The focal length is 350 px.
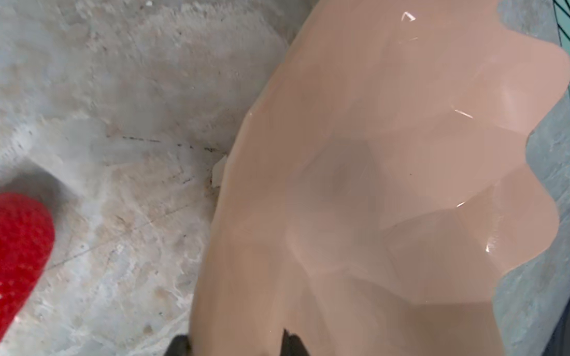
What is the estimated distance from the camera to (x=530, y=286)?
484 millimetres

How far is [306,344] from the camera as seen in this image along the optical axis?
19.9cm

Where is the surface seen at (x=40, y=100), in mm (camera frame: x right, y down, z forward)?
(-89, -26, 113)

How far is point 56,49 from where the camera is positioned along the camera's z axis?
0.369 ft

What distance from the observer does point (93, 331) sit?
147mm

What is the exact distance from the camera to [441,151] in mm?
255

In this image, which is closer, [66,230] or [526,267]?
[66,230]

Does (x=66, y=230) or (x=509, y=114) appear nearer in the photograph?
(x=66, y=230)

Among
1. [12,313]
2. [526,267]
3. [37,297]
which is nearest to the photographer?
[12,313]

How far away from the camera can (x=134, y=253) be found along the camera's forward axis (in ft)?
0.497

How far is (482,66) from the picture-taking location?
0.229 m

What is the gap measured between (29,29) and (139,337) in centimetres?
13.4

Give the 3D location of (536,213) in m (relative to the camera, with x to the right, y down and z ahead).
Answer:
(0.156, 0.020, 0.255)

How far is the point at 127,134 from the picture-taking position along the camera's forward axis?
13.6cm

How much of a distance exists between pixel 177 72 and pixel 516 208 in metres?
0.232

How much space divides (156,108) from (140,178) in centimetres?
3.0

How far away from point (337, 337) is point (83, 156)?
174 mm
